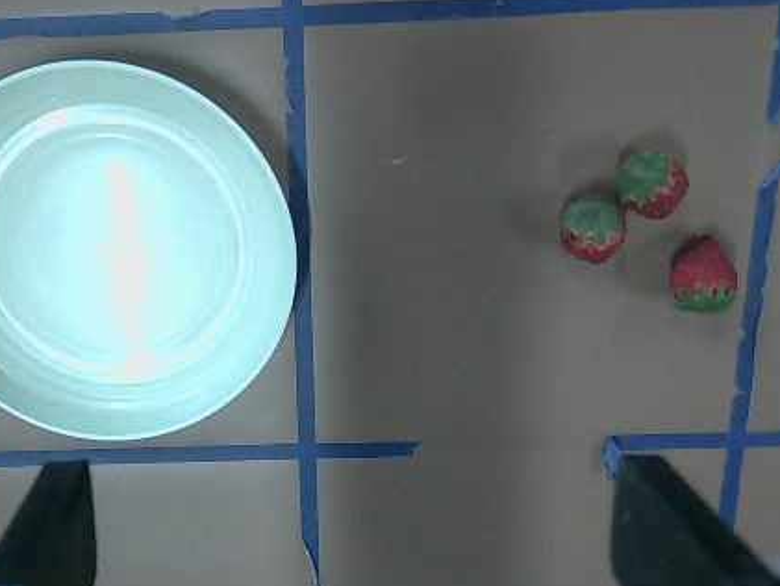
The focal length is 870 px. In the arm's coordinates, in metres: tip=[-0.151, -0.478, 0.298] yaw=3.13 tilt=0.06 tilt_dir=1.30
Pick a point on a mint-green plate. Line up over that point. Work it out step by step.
Mint-green plate: pixel (99, 240)
Spot straight below the gripper: (332, 193)
Offset right in the picture ~ -0.123 m
Offset up in the picture ~ -0.023 m
Picture right, in the arm's axes = (cos(yaw), sin(yaw)) = (cos(3.13), sin(3.13)) = (-1.000, 0.012)
Picture up, in the arm's axes = (-sin(yaw), cos(yaw)) = (-0.012, -1.000)
Move = offset right * picture right + offset up * picture up = -0.123 * (-1.000, 0.012) + (-0.023) * (-0.012, -1.000) = (0.123, 0.022) m
New position = tip + move = (-0.151, -0.478) + (0.123, 0.022) = (-0.028, -0.456) m
Length of the move = sqrt(0.123**2 + 0.022**2) = 0.125 m
Lined up before moving (within 0.02 m)? 0.125 >= 0.02, so no
